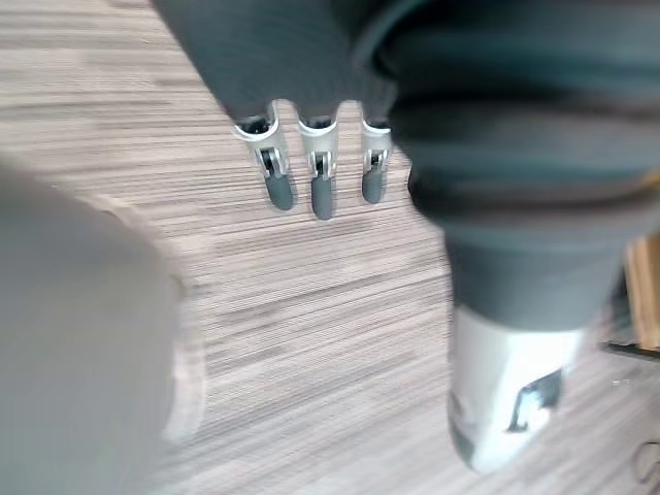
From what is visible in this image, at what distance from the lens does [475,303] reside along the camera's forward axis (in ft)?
0.20

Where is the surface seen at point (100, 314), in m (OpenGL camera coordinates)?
(-0.107, -0.026, -0.138)

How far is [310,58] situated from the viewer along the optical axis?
67 millimetres

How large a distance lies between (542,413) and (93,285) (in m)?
0.17

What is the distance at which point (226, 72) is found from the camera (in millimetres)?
76

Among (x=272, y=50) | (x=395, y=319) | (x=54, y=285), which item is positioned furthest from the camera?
(x=395, y=319)

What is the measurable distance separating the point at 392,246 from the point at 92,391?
22.13 inches

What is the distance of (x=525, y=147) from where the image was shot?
4.3 cm

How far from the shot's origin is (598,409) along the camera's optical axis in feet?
3.01

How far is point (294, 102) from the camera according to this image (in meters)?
0.08

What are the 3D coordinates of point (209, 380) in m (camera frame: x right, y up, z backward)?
(-0.207, -0.197, -0.492)

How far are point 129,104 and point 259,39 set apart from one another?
1.701ft

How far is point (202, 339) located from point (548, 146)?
20.90 inches

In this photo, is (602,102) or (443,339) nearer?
(602,102)

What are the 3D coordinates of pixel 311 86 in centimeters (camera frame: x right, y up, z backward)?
(-0.7, 4.2, -7.7)

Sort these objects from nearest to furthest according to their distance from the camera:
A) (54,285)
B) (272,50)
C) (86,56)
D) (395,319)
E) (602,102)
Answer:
1. (602,102)
2. (272,50)
3. (54,285)
4. (86,56)
5. (395,319)

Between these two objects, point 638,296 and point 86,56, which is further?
point 638,296

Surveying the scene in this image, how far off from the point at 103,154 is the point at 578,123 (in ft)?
1.83

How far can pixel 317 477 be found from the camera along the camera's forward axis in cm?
55.8

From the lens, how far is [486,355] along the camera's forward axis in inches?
2.45

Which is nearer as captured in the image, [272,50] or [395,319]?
[272,50]

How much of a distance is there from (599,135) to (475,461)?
78 millimetres

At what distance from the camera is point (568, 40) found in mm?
37
